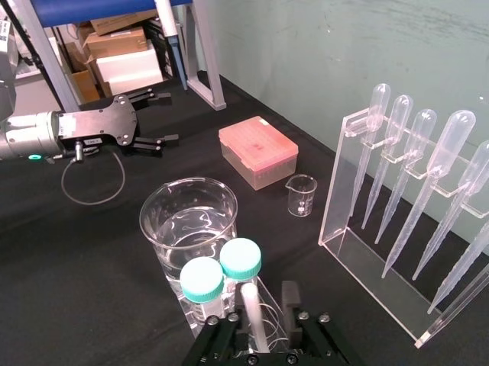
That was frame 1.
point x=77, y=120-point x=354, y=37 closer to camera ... Point x=77, y=120
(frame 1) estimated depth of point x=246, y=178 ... 0.49 m
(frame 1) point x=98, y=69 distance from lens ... 1.68 m
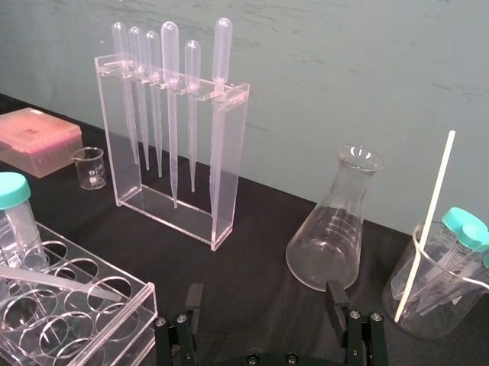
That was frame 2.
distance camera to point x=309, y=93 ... 0.65 m
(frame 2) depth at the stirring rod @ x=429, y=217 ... 0.29 m
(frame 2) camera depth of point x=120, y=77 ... 0.30 m
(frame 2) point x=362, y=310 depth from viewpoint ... 0.32 m
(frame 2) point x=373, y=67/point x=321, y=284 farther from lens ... Point x=373, y=67
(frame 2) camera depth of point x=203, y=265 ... 0.34 m
